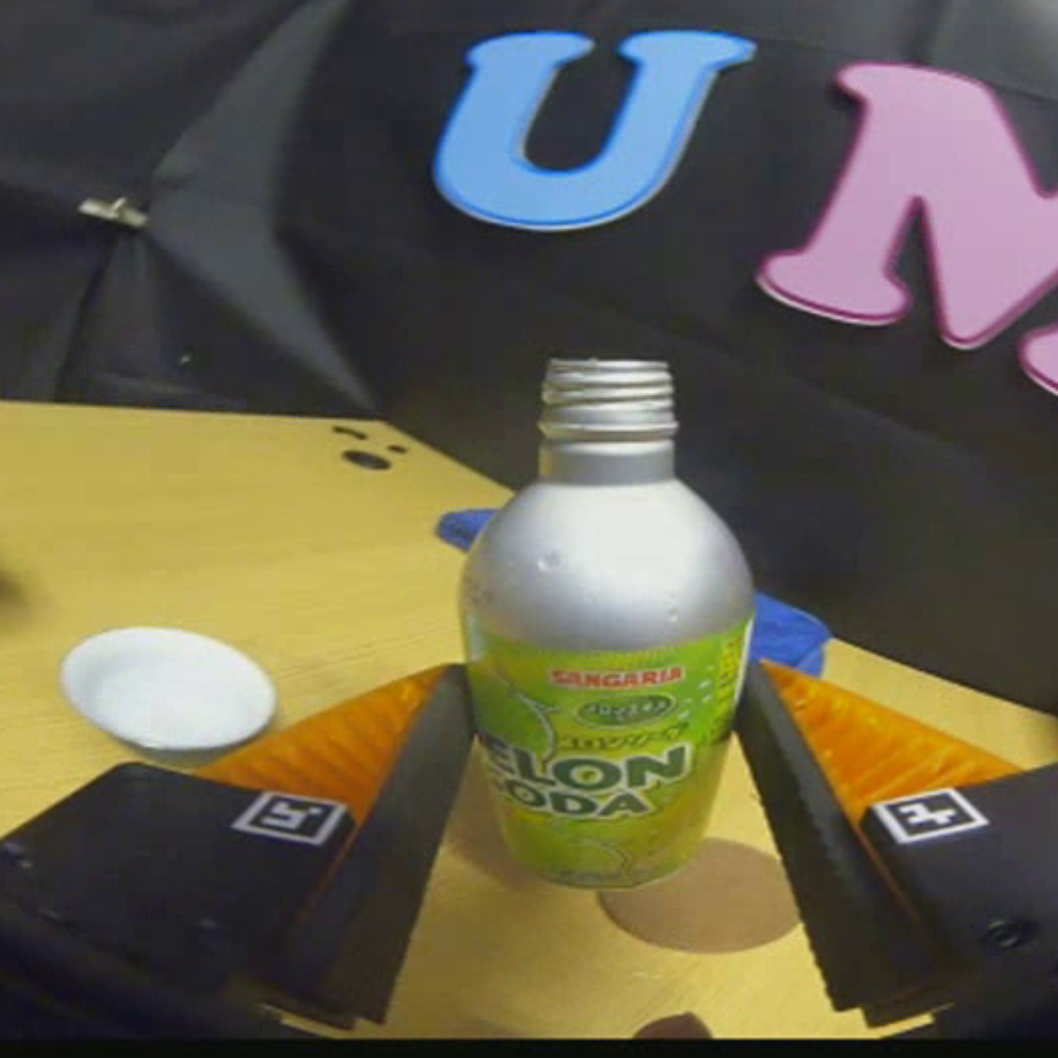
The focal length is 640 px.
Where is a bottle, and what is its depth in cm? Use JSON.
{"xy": [603, 647], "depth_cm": 10.4}
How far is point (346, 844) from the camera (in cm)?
6.7
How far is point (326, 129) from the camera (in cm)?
49.8
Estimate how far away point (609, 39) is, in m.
0.50
